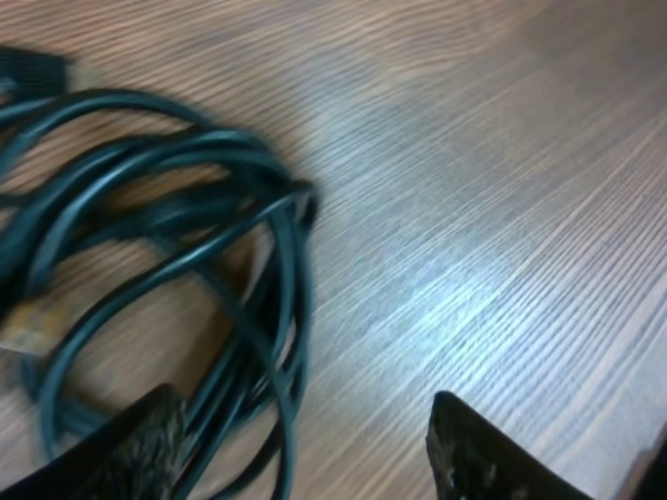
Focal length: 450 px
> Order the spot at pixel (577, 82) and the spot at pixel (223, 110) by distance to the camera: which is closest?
The spot at pixel (223, 110)
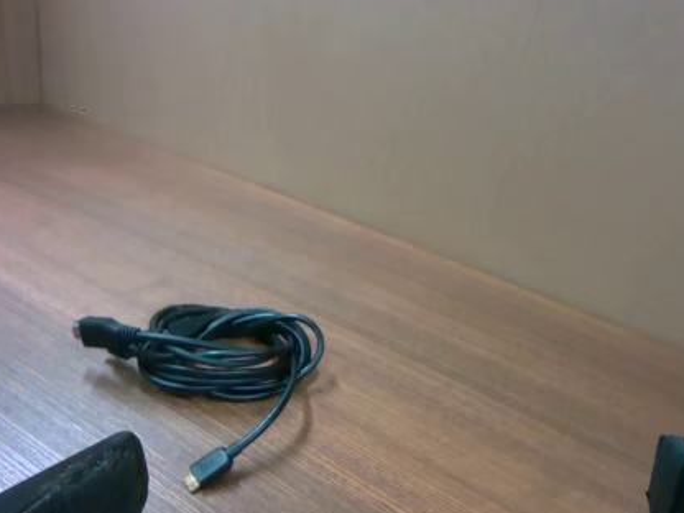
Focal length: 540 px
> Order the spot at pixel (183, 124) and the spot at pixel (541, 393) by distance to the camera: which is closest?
The spot at pixel (541, 393)
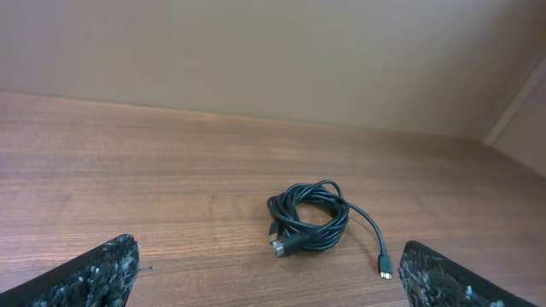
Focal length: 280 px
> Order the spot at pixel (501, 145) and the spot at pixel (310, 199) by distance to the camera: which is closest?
The spot at pixel (310, 199)
